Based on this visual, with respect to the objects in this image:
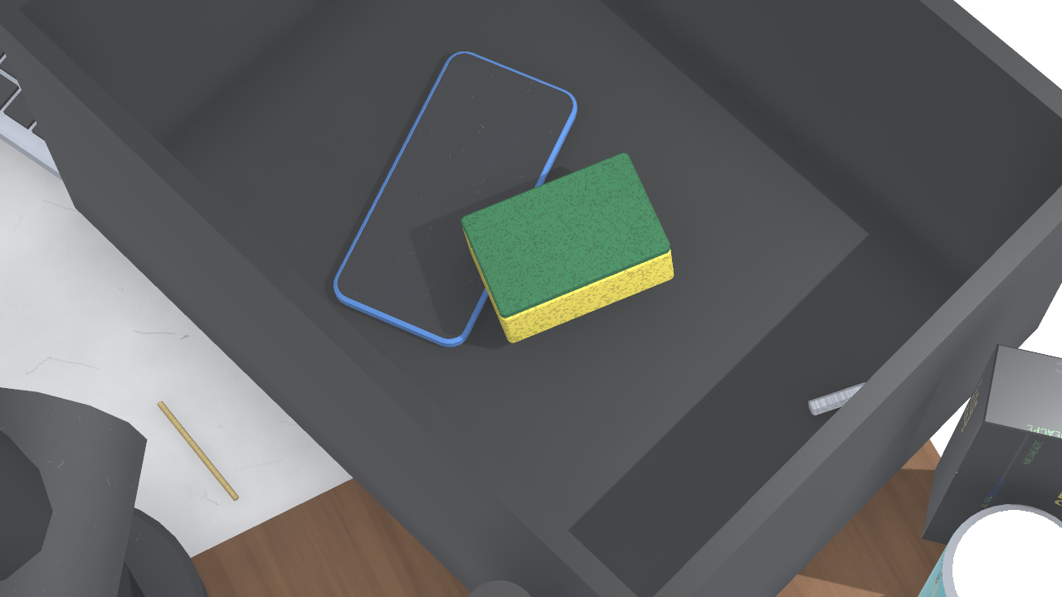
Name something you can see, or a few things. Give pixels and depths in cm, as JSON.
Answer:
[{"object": "sponge", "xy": [568, 247], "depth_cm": 121.6}, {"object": "phone", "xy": [446, 179], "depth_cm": 127.8}]

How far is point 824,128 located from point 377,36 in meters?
0.24

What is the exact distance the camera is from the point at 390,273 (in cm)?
125.9

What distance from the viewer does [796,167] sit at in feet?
4.22

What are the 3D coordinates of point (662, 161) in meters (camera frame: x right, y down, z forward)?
(0.069, -0.072, 1.290)

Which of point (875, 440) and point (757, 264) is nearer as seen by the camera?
point (875, 440)

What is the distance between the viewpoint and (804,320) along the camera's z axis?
125.7 centimetres

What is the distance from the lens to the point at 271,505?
1229 mm

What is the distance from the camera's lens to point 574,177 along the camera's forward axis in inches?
48.45

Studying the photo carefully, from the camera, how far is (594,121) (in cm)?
129.8

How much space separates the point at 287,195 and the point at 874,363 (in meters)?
0.31

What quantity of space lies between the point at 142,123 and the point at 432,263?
0.16 m

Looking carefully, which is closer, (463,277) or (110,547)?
(110,547)

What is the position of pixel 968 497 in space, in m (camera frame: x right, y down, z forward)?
(0.202, 0.092, 1.142)

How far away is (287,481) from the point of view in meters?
1.23

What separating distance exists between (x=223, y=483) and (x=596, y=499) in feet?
0.61

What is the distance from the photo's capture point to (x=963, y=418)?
1.14 metres

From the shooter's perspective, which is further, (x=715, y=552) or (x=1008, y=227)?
(x=1008, y=227)
